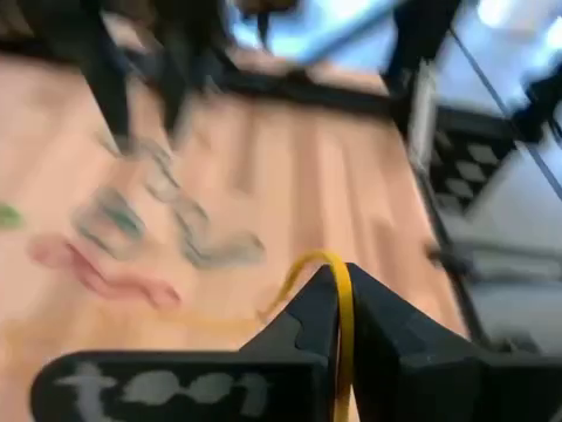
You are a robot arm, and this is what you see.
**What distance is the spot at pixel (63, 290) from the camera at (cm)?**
That's 34.4 centimetres.

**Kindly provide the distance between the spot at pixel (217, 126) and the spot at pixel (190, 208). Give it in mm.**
Straight line: 166 millimetres.

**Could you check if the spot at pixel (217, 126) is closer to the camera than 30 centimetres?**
No

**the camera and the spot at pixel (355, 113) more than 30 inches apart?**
No

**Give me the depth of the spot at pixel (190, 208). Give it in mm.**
The spot at pixel (190, 208) sits about 433 millimetres away.

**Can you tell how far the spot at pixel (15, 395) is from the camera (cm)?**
Roughly 28.2 centimetres from the viewpoint.

